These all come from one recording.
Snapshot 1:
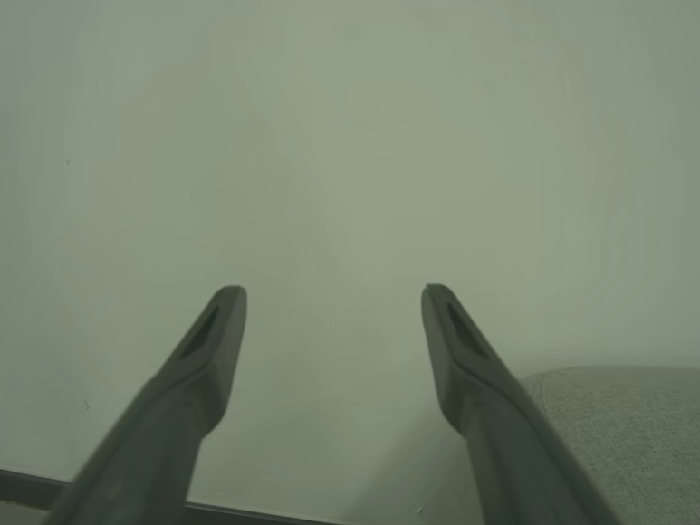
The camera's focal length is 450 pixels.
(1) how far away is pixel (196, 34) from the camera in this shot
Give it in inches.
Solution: About 12.8 inches.
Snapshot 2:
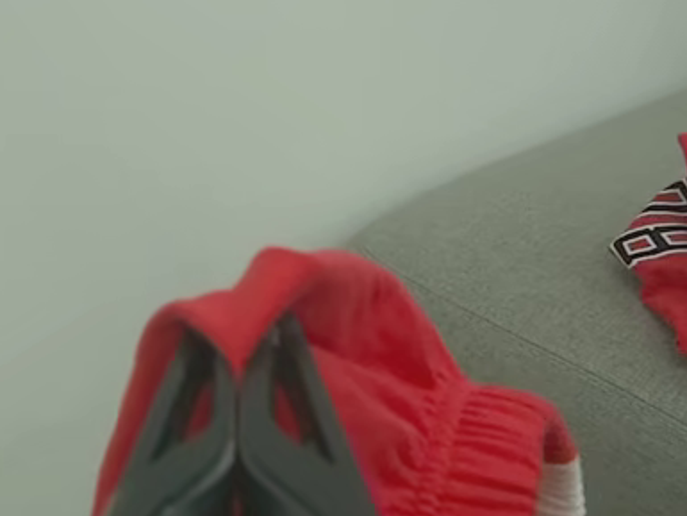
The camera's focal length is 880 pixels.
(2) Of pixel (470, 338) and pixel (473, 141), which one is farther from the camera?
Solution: Pixel (473, 141) is farther.
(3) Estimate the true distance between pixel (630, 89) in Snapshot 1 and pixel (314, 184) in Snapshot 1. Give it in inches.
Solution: About 9.1 inches, straight-line.
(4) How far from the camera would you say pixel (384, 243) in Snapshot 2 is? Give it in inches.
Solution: 24.5 inches.
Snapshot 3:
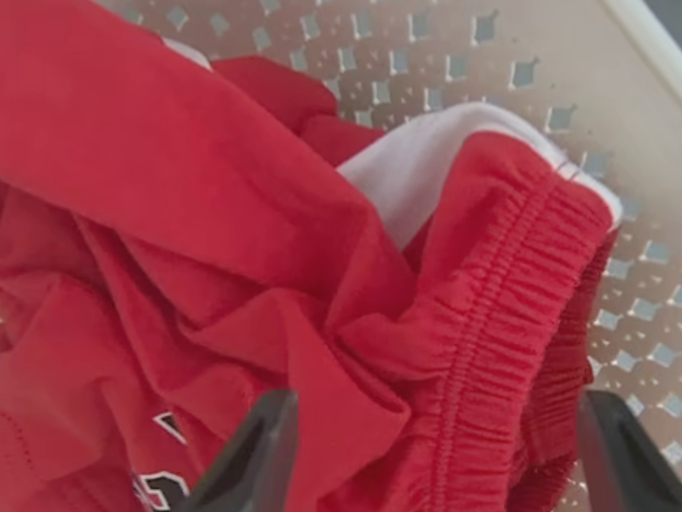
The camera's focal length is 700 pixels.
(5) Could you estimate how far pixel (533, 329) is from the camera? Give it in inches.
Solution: Its depth is about 5.3 inches.
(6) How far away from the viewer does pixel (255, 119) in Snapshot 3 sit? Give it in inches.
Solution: The camera is 6.1 inches from pixel (255, 119) in Snapshot 3.
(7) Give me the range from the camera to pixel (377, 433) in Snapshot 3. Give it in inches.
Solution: That's 5.2 inches.
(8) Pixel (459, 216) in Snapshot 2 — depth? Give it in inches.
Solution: Around 25.2 inches.
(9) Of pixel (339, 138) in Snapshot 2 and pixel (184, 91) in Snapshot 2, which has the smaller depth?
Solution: I'd say pixel (184, 91) in Snapshot 2.
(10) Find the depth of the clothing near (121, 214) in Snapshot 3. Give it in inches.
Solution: That's 5.8 inches.
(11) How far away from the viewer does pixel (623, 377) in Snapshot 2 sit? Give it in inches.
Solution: Roughly 19.7 inches.
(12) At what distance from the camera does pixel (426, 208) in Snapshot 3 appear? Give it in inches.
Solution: Close to 6.2 inches.
